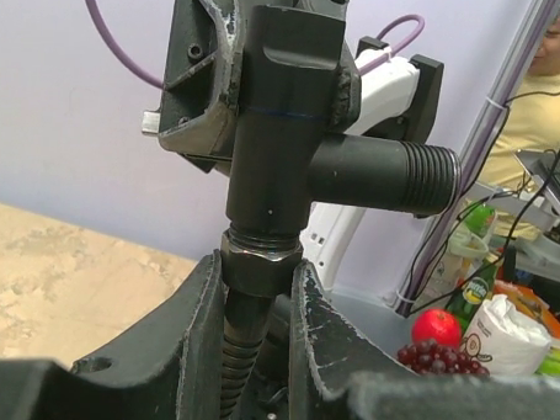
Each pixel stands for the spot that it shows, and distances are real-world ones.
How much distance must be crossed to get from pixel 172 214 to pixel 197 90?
715mm

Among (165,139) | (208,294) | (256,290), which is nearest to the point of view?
(208,294)

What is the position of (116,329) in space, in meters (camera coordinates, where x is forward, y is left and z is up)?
(0.642, 0.217, -0.158)

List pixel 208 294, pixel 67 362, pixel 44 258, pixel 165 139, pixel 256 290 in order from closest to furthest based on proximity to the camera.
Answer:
pixel 208 294, pixel 256 290, pixel 165 139, pixel 67 362, pixel 44 258

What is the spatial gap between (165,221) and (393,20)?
52.3 centimetres

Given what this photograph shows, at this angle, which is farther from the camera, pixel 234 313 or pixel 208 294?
pixel 234 313

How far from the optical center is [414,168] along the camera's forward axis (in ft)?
0.429

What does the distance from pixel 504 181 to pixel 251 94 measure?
0.840 metres

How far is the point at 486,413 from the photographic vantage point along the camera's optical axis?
3.2 cm

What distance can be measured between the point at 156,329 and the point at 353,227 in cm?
49.1

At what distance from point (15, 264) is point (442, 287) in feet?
2.401

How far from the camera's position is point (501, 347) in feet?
2.405

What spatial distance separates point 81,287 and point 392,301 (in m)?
0.550

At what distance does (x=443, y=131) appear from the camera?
807 mm

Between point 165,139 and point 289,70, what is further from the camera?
point 165,139

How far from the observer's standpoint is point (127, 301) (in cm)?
70.3

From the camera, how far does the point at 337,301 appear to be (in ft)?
2.882

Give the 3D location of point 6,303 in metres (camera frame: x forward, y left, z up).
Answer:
(0.616, 0.349, -0.119)

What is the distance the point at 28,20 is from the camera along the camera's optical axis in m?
0.758

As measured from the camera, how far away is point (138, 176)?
2.801 ft

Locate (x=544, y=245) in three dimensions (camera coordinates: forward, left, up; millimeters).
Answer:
(1372, -763, -103)

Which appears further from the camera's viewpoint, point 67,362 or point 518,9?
point 518,9

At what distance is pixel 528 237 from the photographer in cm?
140.4
